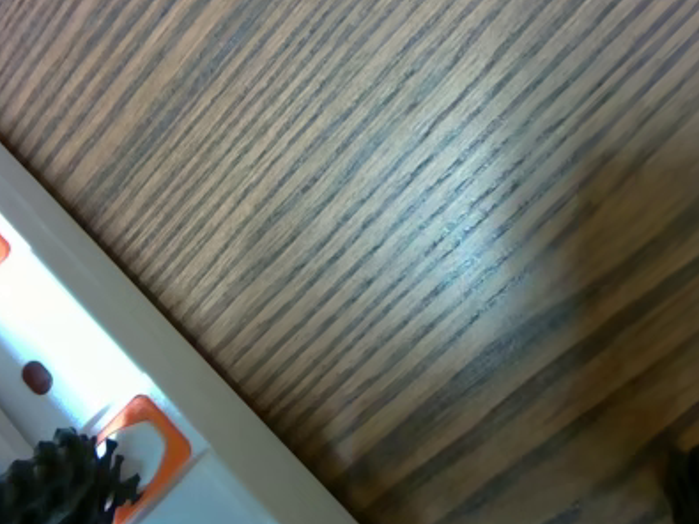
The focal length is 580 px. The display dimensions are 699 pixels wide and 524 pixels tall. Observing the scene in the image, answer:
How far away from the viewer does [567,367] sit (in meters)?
0.102

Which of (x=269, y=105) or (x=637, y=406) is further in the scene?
(x=269, y=105)

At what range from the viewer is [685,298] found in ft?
0.307

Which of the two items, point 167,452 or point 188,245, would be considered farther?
point 188,245

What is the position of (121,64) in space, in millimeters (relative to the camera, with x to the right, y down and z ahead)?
(-50, -44, 132)

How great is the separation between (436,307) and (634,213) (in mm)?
40

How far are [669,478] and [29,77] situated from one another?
0.528ft

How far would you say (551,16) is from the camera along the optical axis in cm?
9.9

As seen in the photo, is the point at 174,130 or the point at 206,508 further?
the point at 174,130

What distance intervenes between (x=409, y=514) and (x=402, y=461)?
1.1 centimetres

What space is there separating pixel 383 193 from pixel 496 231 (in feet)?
0.076

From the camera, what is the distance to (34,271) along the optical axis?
11.7cm

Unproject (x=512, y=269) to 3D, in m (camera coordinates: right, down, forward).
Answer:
(0.030, 0.001, 0.104)

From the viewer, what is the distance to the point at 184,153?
12.8 centimetres

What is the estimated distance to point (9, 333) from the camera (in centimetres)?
11.6

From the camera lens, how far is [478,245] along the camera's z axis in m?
0.106

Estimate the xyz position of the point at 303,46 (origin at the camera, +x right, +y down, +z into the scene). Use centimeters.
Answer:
(-0.9, -4.3, 11.6)

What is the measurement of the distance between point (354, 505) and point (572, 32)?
0.329ft

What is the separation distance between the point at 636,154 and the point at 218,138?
0.083 m

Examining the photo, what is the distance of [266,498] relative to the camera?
10.6 centimetres

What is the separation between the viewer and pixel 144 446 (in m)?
0.109
